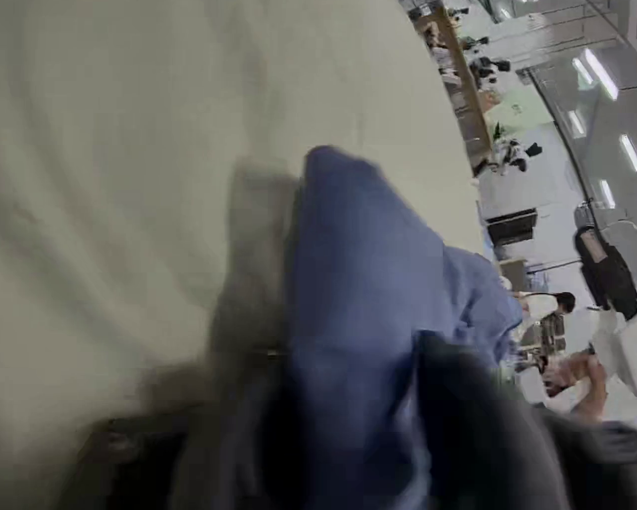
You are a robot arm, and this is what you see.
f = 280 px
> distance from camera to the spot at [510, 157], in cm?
321.3 cm
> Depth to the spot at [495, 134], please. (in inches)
135.7 in
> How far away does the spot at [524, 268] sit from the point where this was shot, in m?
2.994 m
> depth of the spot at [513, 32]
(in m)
3.889 m
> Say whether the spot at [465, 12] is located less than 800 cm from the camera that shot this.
yes
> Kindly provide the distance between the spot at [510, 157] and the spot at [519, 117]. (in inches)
58.7 in
